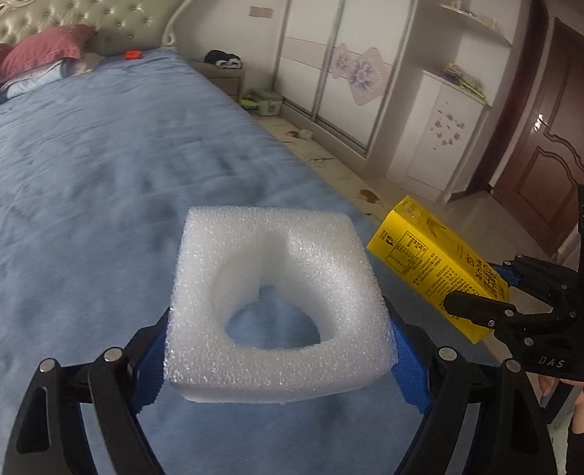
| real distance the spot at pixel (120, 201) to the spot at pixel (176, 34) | 190 cm |
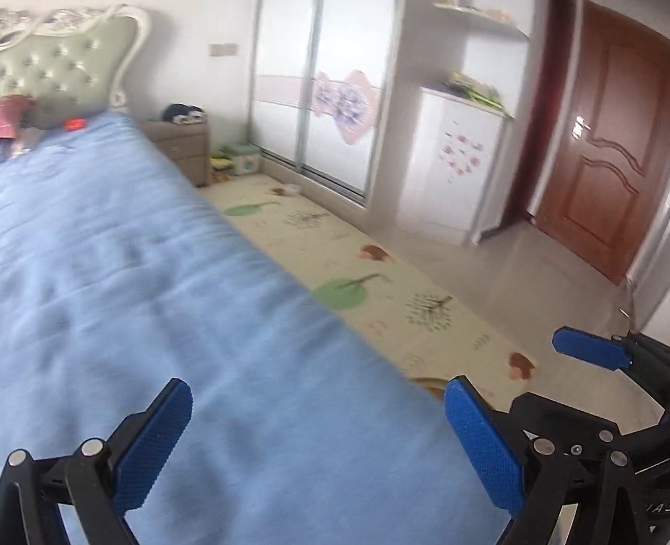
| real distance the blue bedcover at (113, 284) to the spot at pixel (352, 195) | 140 cm |
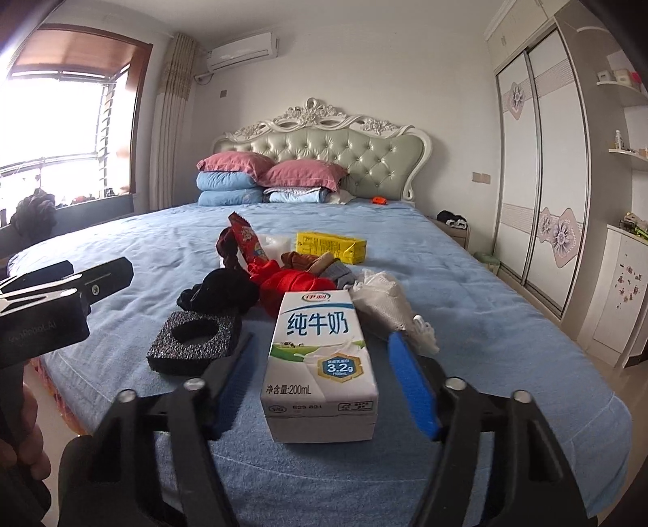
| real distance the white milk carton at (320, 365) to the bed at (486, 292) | 33 cm |
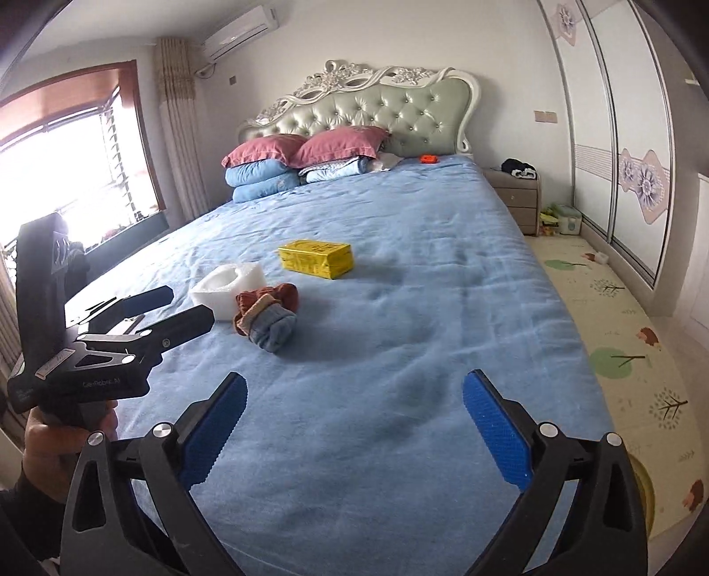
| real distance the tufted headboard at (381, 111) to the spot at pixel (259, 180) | 103 cm |
